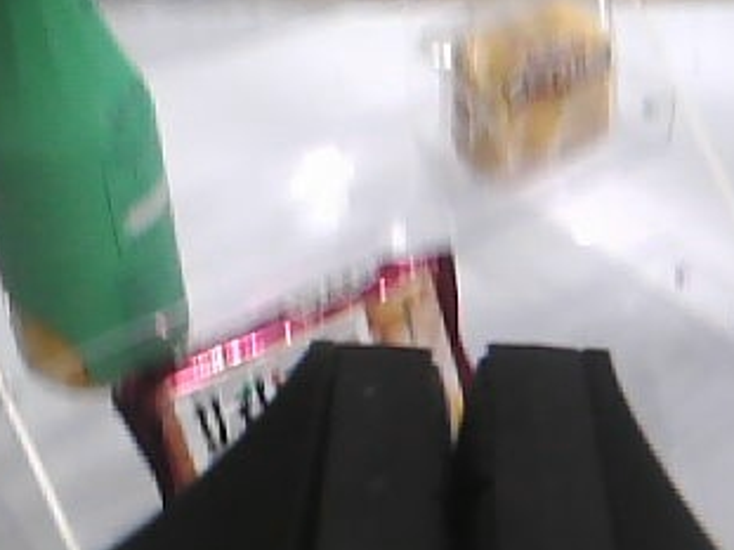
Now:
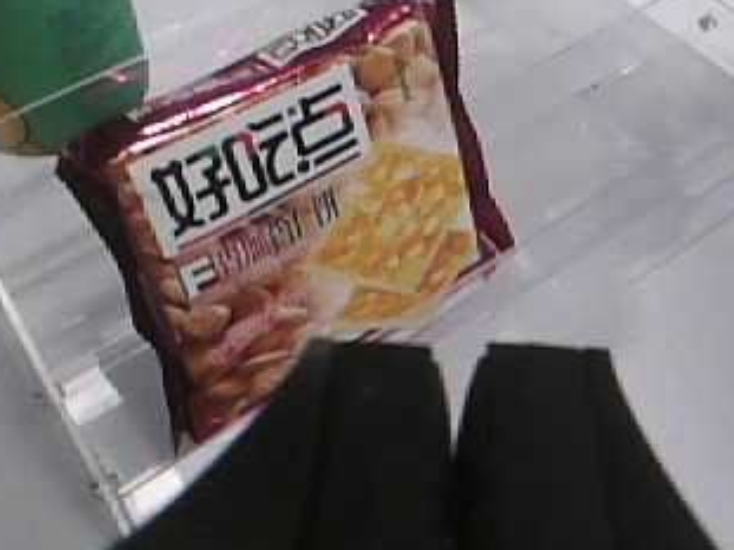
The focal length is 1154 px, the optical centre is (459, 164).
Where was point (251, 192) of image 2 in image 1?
hidden
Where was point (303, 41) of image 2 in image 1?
[324, 293]
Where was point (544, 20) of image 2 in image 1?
[537, 276]
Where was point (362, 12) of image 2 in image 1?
[375, 271]
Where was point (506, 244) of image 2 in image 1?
hidden
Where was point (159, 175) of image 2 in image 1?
[199, 413]
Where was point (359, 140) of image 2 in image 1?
hidden
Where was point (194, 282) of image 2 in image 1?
hidden
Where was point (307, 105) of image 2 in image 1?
hidden
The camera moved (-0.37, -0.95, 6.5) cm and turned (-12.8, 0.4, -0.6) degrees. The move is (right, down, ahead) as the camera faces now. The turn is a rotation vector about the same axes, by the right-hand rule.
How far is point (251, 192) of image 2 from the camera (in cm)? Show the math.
Same point in image 1: hidden, so can't triangulate
Depth: about 37.5 cm
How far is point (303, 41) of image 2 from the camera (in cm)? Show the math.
Same point in image 1: (324, 293)
Lens distortion: small
With the camera's turn undone = (324, 293) rotated by (12.8, -0.4, 0.6) degrees = (316, 33)
Shift in x = 316 - 303 = 13 px
Pixels from centre = 316 - 459 = -143 px
Depth = (focal length * move right - pixels from centre * move ahead) / shift = (1154 * (-0.37) - (-143) * 6.5) / 13 = (-426.98 - (-929.5)) / 13 = 502.52 / 13 = 38.7 cm
